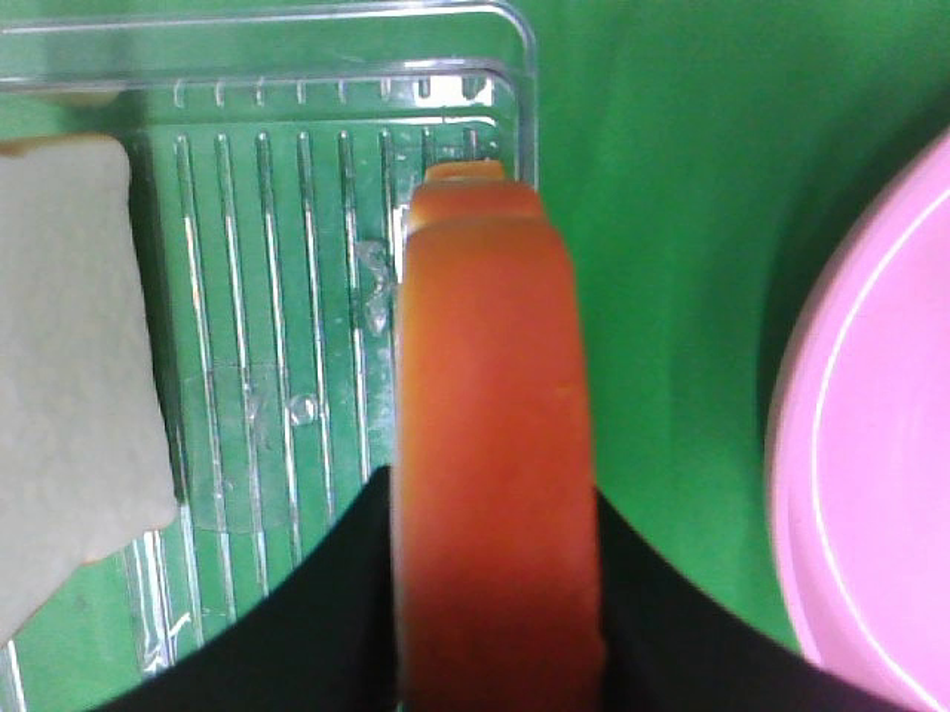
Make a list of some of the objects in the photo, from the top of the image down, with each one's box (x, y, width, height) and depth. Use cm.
1. clear plastic container: [0, 0, 536, 712]; 19.8 cm
2. pink plate: [769, 135, 181, 576]; 18.6 cm
3. white bread slice: [0, 136, 177, 508]; 17.8 cm

